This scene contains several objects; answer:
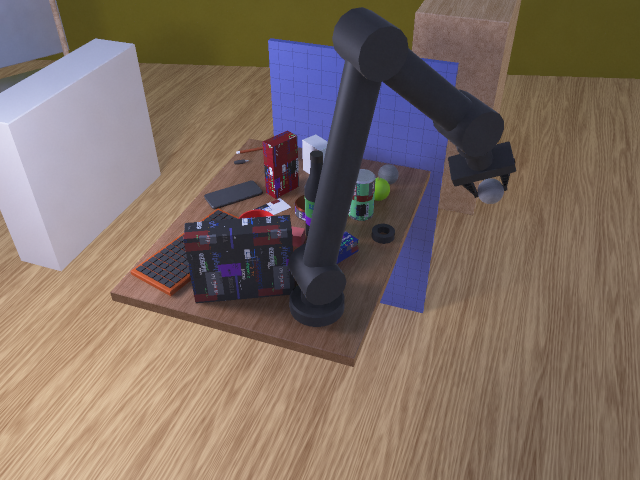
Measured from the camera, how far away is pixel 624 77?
410.0cm

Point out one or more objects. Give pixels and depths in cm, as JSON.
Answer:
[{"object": "card", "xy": [274, 206], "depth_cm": 163.4}, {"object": "can", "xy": [363, 196], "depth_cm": 152.9}]

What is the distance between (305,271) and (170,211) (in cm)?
186.6

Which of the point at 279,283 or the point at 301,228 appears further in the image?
the point at 301,228

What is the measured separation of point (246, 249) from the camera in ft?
4.175

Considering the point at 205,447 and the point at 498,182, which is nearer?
the point at 498,182

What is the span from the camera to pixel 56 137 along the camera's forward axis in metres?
2.415

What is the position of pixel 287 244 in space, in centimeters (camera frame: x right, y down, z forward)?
(-6.8, 0.9, 127.8)

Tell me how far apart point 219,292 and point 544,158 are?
250.3 centimetres

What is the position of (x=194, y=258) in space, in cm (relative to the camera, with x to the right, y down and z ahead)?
(-26.1, 3.8, 127.0)

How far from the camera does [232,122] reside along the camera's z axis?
11.979 ft

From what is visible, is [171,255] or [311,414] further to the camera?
[311,414]

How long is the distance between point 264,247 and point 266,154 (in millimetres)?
401

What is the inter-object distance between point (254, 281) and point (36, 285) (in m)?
1.604

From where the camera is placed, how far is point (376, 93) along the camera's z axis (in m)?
1.035

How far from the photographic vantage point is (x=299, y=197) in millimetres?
1606

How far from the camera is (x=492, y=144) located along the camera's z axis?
1.130 meters

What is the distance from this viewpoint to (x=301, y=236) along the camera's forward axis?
1.479m
